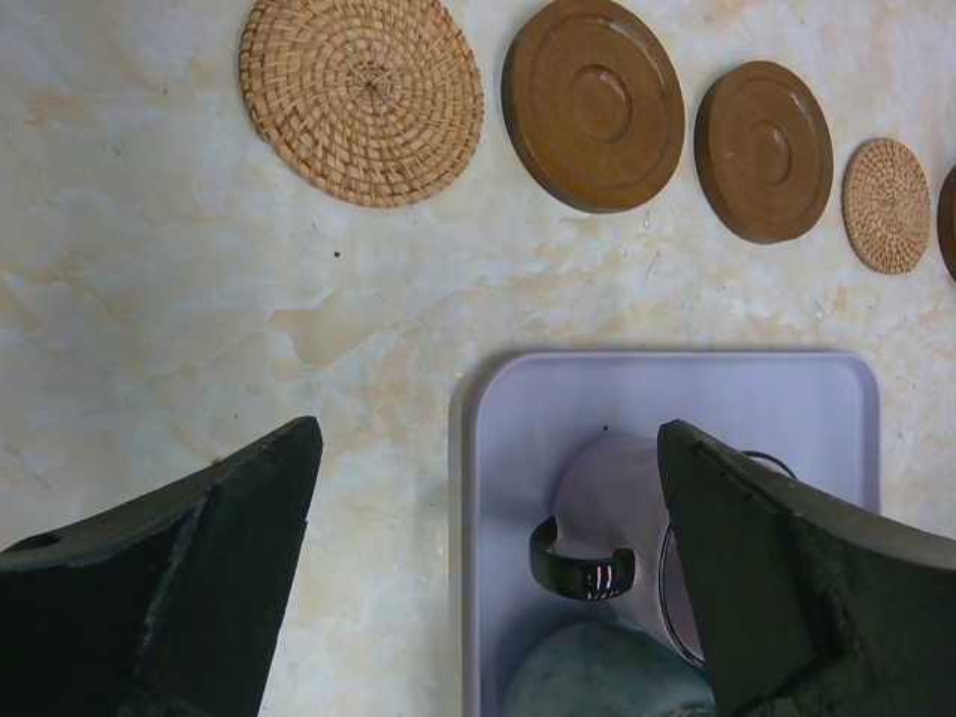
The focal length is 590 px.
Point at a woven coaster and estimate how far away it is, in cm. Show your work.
Position in the image: (363, 88)
Opposite edges: (247, 103), (483, 103)
Span in the image = 483 - 247 = 236 px
True span ≈ 10.5 cm
Depth = focal length * true span / span in the image = 590 * 10.5 / 236 = 26.2 cm
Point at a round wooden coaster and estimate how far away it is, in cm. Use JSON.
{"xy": [592, 100], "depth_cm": 29.8}
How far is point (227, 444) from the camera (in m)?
0.23
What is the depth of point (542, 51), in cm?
28.2
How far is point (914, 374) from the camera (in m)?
0.43
